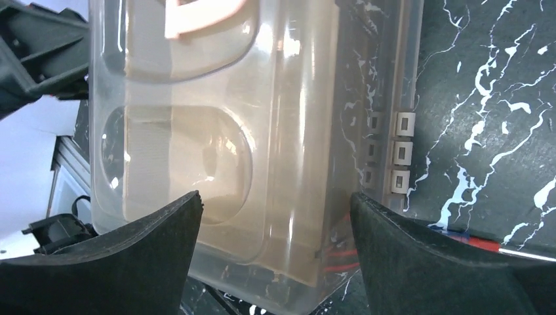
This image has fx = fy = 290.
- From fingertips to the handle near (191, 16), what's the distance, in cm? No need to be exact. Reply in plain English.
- Straight-line range from the fingertips to the handle near (191, 16): 10 cm.
